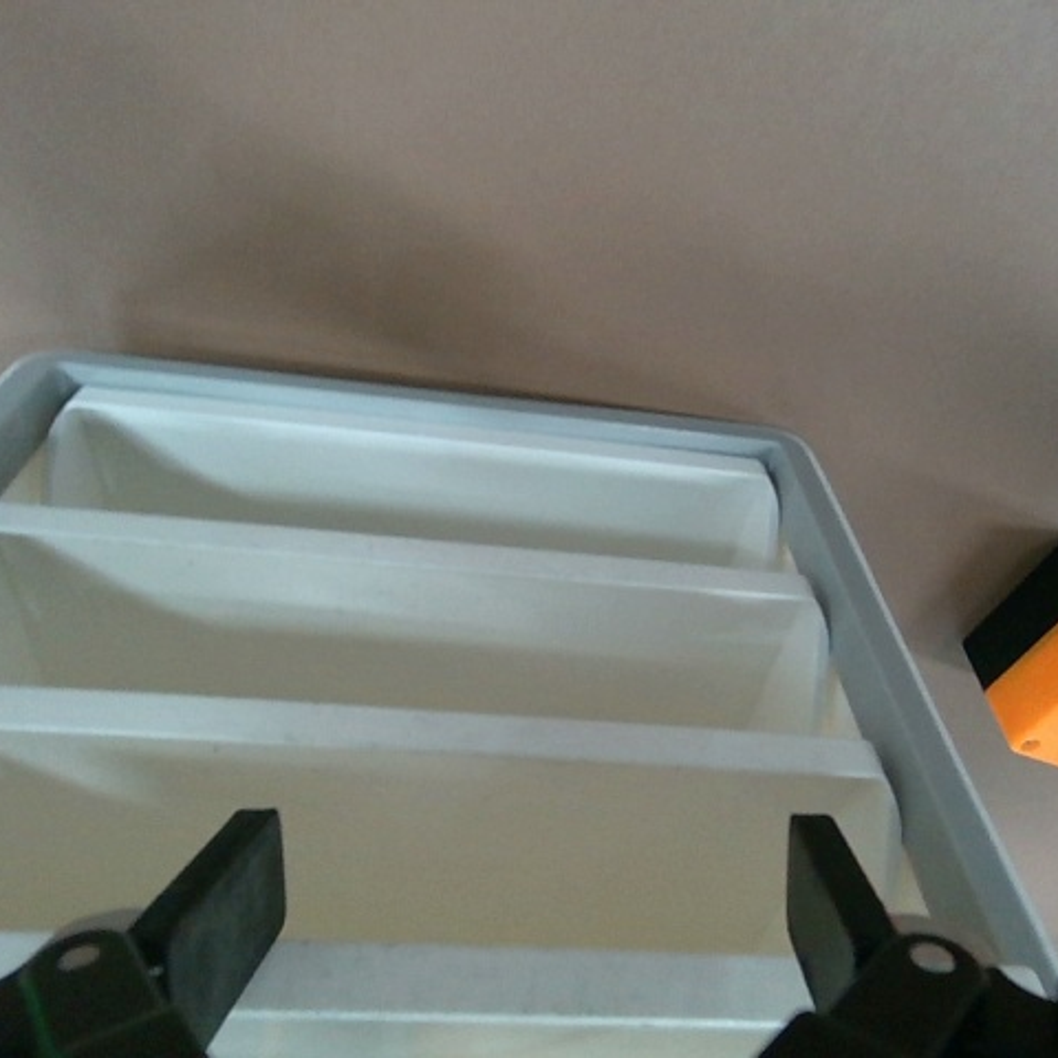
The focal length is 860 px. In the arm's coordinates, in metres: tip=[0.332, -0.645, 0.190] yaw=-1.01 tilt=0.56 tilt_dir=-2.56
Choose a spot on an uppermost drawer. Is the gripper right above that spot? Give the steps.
Uppermost drawer: pixel (543, 981)
Going straight down, the gripper lands at: (554, 384)
Gap right in the image ≈ 0.001 m
Gap up in the image ≈ -0.014 m
Image right, in the arm's axes = (cos(yaw), sin(yaw)) = (cos(-1.01), sin(-1.01)) = (0.532, -0.847)
Image up, in the arm's axes = (-sin(yaw), cos(yaw)) = (0.847, 0.532)
Move = gap right × image right + gap up × image up = 0.001 × (0.532, -0.847) + (-0.014) × (0.847, 0.532) = (-0.011, -0.008) m
Goal = tip + move = (0.332, -0.645) + (-0.011, -0.008) = (0.321, -0.653) m
Distance to move = √((-0.011)² + (-0.008)²) = 0.014 m
Lined up (within 0.02 m)? 0.014 < 0.02, so yes
